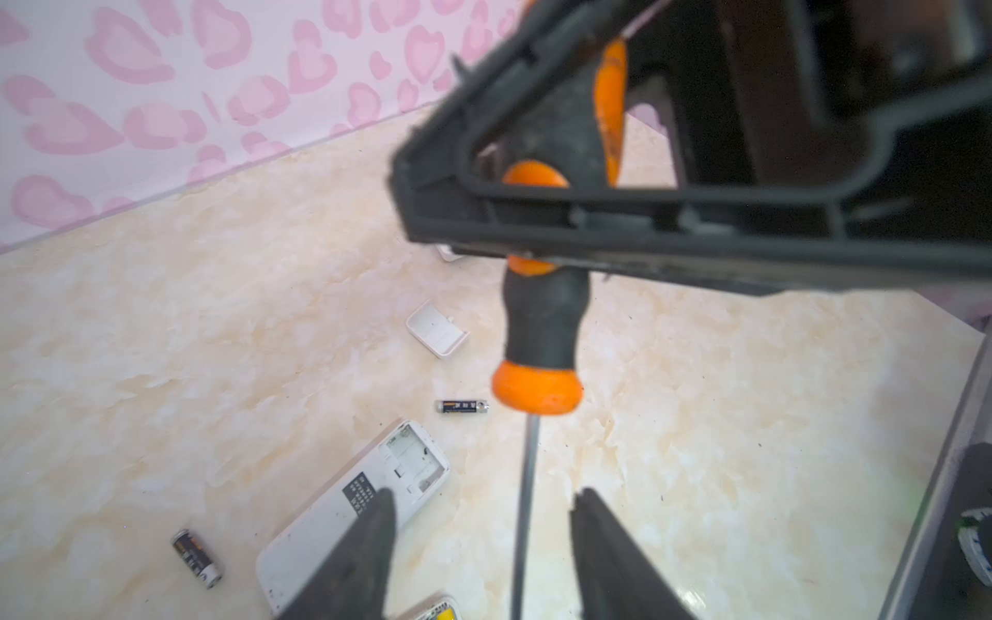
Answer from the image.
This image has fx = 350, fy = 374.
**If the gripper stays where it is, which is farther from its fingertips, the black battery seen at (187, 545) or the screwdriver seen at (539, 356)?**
black battery

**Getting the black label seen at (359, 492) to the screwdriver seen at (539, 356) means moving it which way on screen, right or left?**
right

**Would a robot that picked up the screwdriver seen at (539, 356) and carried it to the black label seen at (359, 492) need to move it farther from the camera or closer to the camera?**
farther

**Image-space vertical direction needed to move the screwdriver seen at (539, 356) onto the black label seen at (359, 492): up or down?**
down

